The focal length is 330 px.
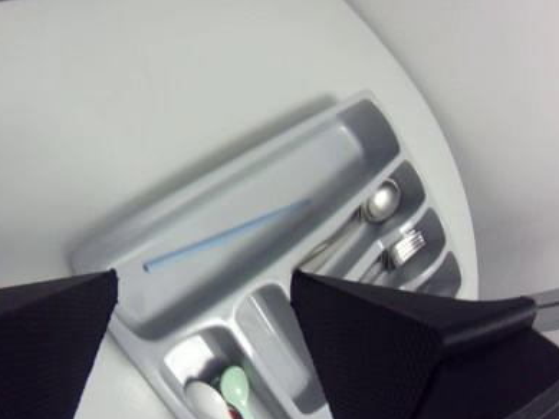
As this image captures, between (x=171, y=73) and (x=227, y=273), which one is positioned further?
(x=171, y=73)

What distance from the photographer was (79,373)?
0.229ft

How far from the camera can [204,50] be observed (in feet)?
1.05

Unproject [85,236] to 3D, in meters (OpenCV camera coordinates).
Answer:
(-0.143, 0.022, 0.213)

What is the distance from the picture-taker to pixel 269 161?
31.7 cm

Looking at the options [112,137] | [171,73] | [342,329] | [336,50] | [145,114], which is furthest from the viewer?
[336,50]

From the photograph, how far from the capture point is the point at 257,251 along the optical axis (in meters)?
0.29

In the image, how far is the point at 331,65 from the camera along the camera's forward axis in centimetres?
43.6

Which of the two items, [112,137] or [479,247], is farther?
[479,247]

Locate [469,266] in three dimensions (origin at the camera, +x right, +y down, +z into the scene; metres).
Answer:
(0.351, 0.103, 0.518)

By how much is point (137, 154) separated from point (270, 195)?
130 millimetres

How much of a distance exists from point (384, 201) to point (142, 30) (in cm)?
33.2

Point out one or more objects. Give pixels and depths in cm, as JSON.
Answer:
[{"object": "spoon", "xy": [243, 398], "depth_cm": 23.0}, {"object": "organizer", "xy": [191, 198], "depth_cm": 22.6}]

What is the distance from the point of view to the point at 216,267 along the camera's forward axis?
0.27m

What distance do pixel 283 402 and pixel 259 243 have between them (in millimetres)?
141

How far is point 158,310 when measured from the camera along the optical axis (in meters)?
0.23

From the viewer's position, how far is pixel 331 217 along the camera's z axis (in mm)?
281

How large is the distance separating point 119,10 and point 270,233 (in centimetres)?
28.9
